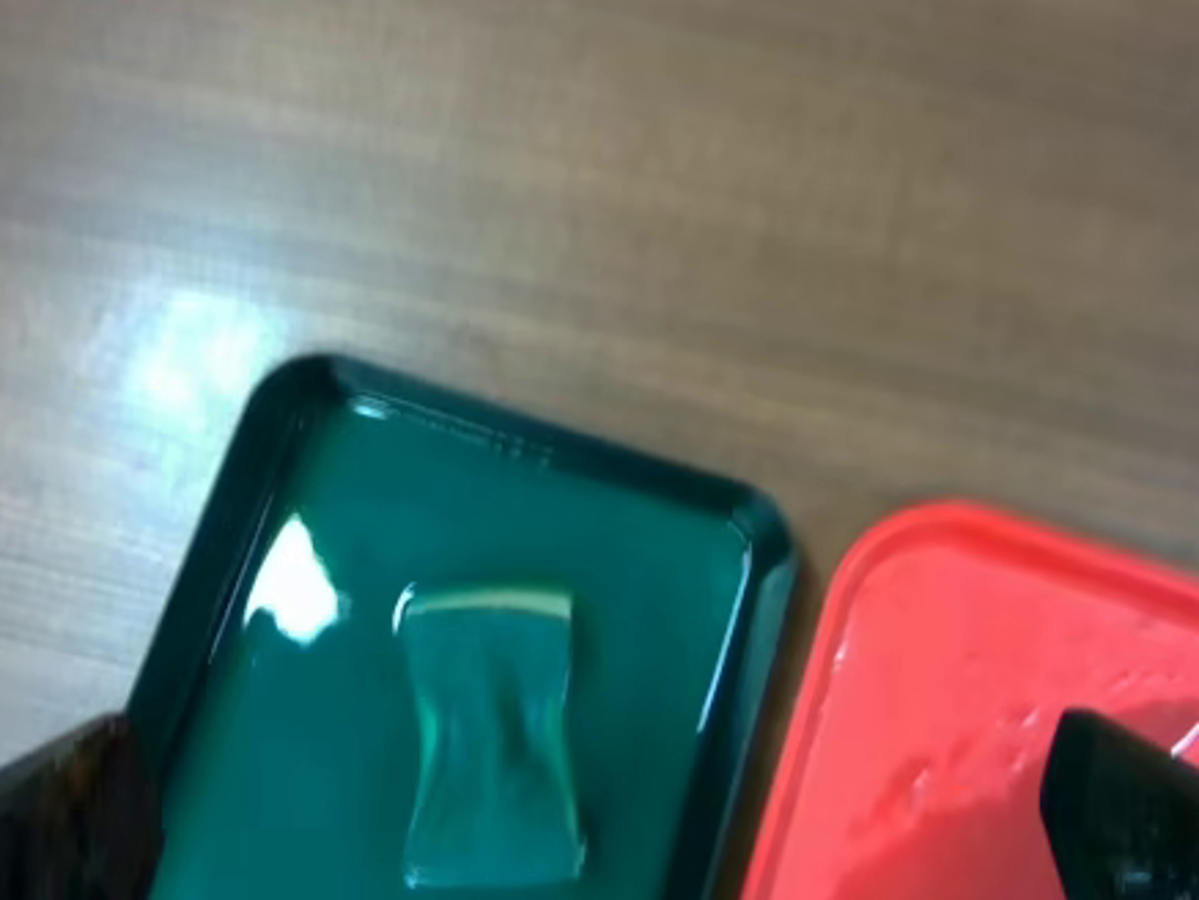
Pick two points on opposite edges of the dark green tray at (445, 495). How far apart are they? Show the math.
Physical span ≈ 20.1 cm
Edge pixels: (159, 625), (737, 779)
Apparent span = √((737 - 159)² + (779 - 625)²) = 598 px
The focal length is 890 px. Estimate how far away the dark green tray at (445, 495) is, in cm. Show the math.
Depth = focal length × physical span / apparent span = 890 × 20.1 / 598 = 29.9 cm
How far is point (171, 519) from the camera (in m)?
0.322
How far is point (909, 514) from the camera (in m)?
0.318
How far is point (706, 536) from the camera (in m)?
0.325
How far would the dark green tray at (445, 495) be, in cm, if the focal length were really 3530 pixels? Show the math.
Depth = focal length × physical span / apparent span = 3530 × 20.1 / 598 = 118.7 cm
